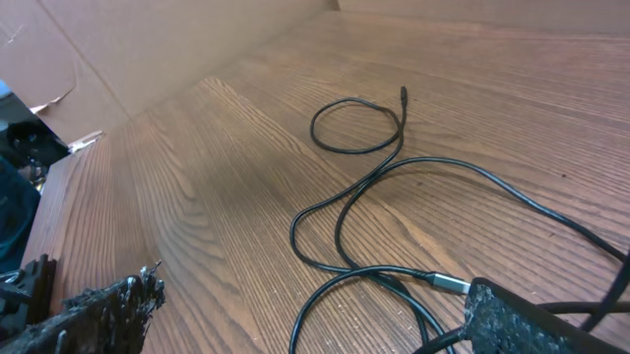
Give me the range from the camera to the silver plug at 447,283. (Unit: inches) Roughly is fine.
9
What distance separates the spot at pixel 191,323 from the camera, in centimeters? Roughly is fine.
29
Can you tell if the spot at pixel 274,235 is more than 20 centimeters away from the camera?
yes
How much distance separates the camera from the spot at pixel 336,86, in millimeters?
544
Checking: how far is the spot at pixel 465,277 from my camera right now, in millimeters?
241
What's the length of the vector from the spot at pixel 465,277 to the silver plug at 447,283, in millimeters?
14
